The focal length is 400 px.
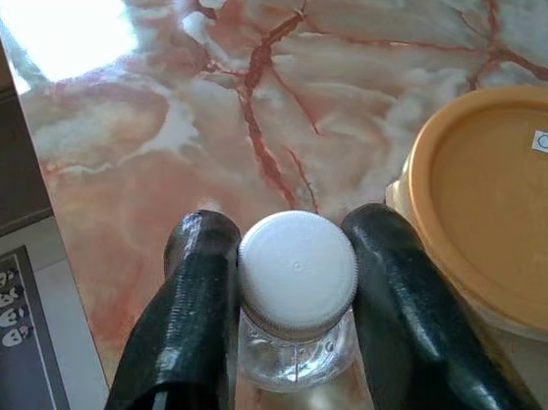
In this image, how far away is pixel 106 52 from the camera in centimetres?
31.5

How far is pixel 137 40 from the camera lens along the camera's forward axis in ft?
1.05

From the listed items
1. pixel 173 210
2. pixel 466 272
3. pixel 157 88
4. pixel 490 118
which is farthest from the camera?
pixel 157 88

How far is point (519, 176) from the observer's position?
8.06 inches

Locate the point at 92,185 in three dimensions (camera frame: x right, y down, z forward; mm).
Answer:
(-119, -12, 261)

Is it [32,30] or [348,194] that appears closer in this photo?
[348,194]

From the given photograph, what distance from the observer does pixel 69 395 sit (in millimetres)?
883

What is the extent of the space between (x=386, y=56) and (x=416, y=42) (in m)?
0.03

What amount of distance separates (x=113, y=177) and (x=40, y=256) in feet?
3.02

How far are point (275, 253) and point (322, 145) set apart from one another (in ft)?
0.64

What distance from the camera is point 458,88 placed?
0.29 metres

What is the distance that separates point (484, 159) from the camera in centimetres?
20.6

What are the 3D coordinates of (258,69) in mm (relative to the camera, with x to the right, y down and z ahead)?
(-11, -102, 304)

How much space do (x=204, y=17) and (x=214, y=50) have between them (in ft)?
0.13

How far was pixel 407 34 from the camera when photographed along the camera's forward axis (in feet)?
1.05

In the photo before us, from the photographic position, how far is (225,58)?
1.019ft

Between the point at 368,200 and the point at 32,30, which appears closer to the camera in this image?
the point at 368,200

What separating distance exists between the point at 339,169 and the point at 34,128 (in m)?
0.22

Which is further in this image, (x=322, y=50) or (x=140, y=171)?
(x=322, y=50)

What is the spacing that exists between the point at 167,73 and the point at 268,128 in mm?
94

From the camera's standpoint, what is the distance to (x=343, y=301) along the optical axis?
0.08m

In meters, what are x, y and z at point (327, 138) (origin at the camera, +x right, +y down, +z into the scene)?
(0.036, -0.045, 0.274)

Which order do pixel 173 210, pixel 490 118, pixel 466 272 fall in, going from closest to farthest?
pixel 466 272 → pixel 490 118 → pixel 173 210
